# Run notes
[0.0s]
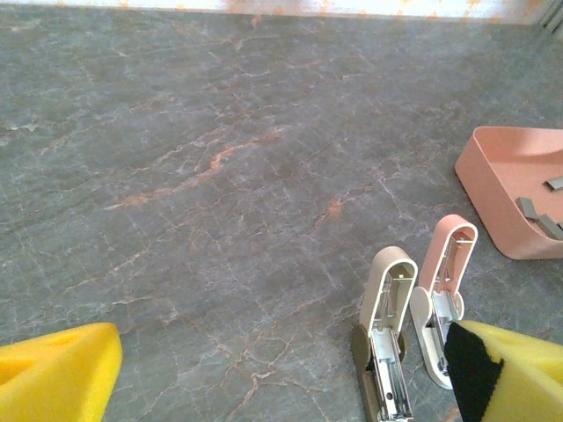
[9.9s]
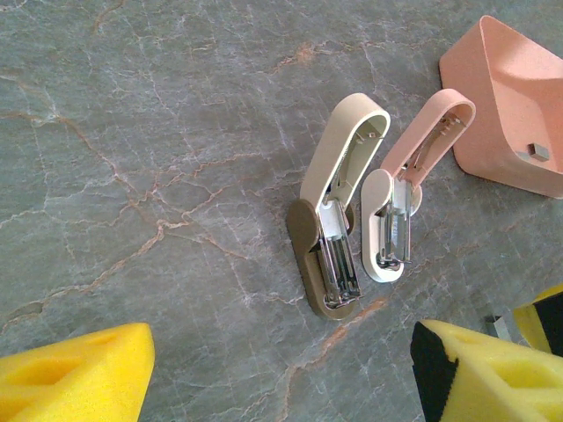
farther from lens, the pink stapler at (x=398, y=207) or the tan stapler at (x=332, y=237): The pink stapler.
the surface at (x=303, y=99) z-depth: 221mm.
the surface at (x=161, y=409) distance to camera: 139mm.
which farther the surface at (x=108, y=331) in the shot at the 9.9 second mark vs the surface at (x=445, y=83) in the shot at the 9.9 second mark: The surface at (x=445, y=83) in the shot at the 9.9 second mark.
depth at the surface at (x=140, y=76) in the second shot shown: 174mm.
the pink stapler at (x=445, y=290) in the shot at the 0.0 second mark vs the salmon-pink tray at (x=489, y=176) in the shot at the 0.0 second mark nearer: The pink stapler.
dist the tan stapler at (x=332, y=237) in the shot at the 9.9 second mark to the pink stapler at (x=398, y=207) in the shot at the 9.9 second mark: 57mm.
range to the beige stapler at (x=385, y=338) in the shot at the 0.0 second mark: 220mm.
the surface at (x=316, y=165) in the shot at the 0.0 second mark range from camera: 330mm.
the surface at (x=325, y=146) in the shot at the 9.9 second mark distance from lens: 155mm.
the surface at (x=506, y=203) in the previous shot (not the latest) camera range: 286mm.
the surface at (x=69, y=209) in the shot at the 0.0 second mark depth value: 262mm.
